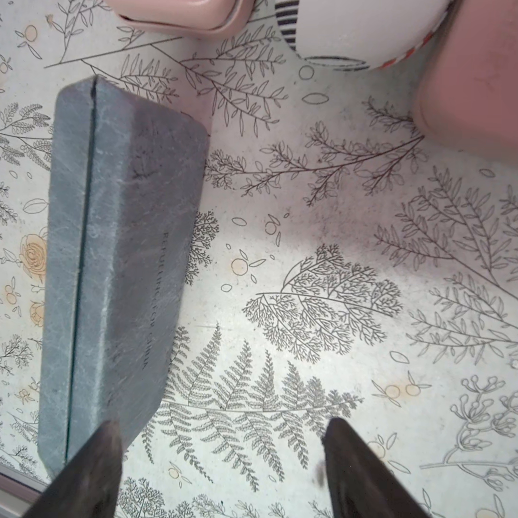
> In this wrist-cam shot, is the grey case at x=129, y=149 right of the fingers?
a: Yes
b: No
b
> How far in the gripper's pointing direction does the grey case at x=129, y=149 lie beyond the fingertips?
a: 11.8 cm
b: 7.6 cm
c: 4.9 cm
c
